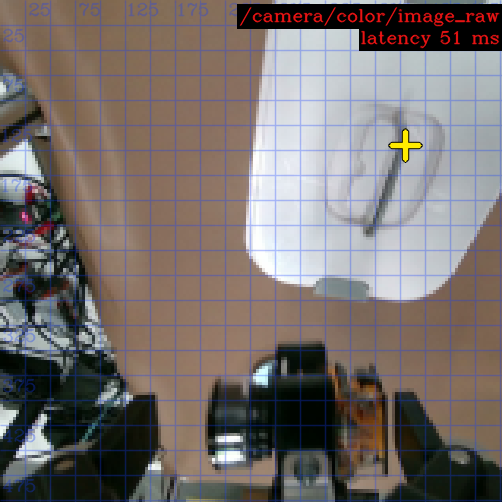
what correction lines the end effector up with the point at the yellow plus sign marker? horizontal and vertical right 96 mm; up 126 mm
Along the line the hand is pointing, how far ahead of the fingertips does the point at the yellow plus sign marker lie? 176 mm
